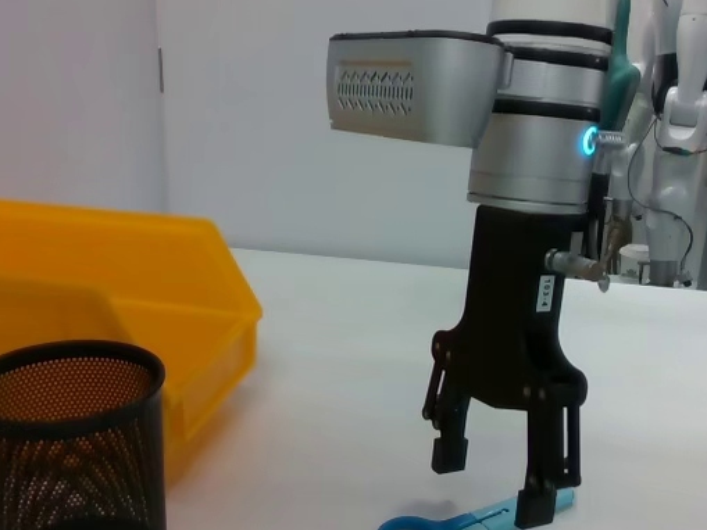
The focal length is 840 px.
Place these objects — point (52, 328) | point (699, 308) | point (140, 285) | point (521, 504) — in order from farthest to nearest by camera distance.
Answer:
point (699, 308)
point (140, 285)
point (52, 328)
point (521, 504)

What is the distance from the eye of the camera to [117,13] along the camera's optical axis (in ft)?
2.56

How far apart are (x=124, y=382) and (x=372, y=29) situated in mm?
522

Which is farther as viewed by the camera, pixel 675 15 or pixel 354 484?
pixel 675 15

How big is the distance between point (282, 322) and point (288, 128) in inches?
9.92

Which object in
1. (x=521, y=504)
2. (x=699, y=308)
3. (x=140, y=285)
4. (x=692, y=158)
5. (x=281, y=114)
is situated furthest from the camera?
(x=692, y=158)

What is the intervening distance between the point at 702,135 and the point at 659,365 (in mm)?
1344

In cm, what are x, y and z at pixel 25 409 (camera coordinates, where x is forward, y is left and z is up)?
(39.6, 15.1, -6.7)

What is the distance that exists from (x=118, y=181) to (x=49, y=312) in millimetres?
396

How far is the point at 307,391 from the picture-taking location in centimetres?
58.4

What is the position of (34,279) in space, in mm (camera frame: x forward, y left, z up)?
(440, 163, -8)

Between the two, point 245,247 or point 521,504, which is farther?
point 245,247

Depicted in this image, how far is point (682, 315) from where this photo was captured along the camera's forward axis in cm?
73.9

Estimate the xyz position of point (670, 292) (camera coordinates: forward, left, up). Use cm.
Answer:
(79.8, -30.0, -2.6)

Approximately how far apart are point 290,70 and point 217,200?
0.17m

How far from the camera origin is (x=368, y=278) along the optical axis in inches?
32.45

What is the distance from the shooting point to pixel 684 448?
520 millimetres

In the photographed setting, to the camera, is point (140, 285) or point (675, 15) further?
point (675, 15)

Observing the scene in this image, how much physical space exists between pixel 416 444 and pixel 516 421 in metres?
0.07

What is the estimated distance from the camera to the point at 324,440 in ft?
1.71

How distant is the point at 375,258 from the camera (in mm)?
904

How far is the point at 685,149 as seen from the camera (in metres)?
1.81

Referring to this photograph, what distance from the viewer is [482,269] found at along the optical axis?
0.37 m
